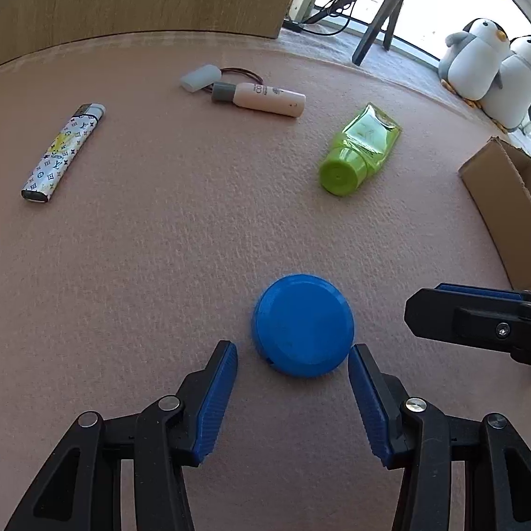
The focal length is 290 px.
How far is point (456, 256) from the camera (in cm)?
21.2
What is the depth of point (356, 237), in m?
0.179
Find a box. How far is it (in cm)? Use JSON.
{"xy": [522, 214], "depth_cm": 20.5}
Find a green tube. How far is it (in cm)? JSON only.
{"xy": [359, 149], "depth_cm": 18.5}
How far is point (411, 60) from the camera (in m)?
0.435
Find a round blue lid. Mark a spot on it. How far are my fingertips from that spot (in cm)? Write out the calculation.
Where the fingertips would meet: pixel (292, 348), depth ≈ 13.1 cm
Round blue lid: pixel (303, 319), depth ≈ 13.0 cm
Ahead = object depth - fingertip depth = 13.0 - 13.1 = -0.1 cm
Right of the fingertips ≈ 0.5 cm
Down from the fingertips ≈ -1.4 cm
Distance = √(ahead² + right² + down²) = √((-0.1)² + 0.5² + (-1.4)²) = 1.5 cm
